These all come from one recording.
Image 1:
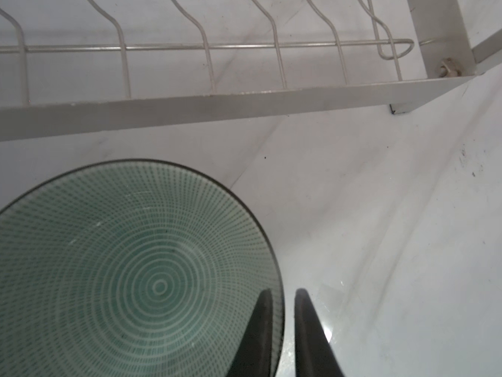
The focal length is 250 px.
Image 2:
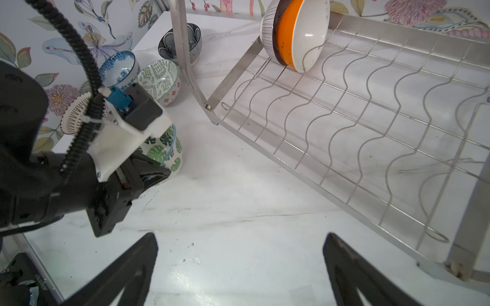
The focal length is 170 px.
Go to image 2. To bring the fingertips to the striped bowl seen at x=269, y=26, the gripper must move two inches to the right, five inches up and eleven inches forward.
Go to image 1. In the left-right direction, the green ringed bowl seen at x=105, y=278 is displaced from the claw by three inches to the left.
